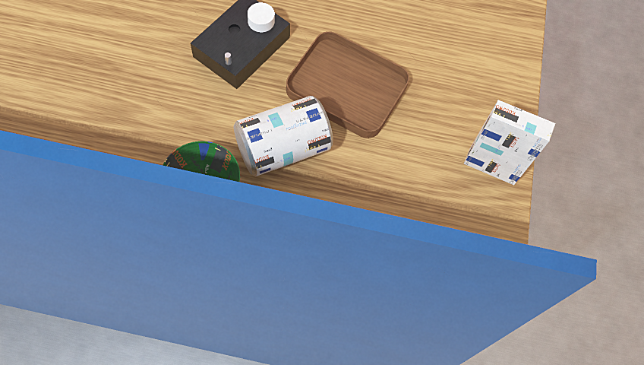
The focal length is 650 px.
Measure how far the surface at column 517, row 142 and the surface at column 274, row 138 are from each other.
29.3 cm
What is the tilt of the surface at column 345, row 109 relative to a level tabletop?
0°
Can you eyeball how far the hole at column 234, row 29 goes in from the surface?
0.5 cm
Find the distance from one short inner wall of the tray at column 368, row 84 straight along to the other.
14.2 cm
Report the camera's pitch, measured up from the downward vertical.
25°
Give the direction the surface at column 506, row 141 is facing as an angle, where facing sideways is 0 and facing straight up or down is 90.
0°
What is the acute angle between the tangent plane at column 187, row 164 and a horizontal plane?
56°
